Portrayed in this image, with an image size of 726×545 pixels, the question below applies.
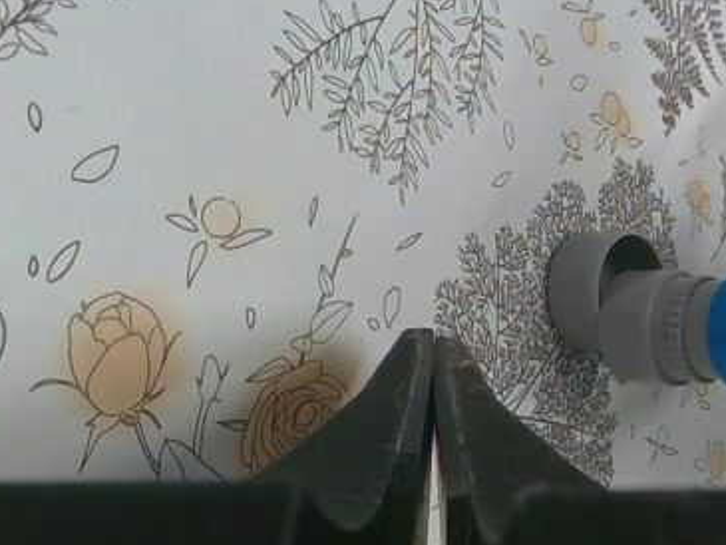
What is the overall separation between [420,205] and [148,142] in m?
0.064

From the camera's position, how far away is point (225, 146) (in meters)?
0.143

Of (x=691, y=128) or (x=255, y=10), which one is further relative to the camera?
(x=691, y=128)

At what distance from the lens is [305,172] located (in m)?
0.155

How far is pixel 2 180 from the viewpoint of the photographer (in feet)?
0.390

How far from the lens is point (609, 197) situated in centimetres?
22.8

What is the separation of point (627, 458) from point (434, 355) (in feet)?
0.413

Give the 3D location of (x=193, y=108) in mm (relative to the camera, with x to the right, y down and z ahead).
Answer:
(-29, -29, 139)

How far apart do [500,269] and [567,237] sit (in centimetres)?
3.1

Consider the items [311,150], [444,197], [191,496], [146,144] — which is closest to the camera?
[191,496]

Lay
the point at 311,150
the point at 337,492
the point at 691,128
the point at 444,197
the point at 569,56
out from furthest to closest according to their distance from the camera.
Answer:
the point at 691,128, the point at 569,56, the point at 444,197, the point at 311,150, the point at 337,492

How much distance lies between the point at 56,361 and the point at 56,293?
1.0 cm

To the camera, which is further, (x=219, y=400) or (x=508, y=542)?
(x=219, y=400)

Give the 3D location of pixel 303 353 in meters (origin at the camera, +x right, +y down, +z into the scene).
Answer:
(-0.011, 0.015, 0.153)

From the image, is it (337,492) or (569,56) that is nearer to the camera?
(337,492)

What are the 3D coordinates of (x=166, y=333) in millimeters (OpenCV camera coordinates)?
(-33, 10, 135)

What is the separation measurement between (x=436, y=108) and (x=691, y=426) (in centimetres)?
15.1

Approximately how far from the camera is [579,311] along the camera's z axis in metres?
0.200

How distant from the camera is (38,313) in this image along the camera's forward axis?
12.1 cm

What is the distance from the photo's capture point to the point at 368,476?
0.266 feet

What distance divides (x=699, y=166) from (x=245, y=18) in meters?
0.187

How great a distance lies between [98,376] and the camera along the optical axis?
127mm

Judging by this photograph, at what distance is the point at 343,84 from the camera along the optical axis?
0.531ft
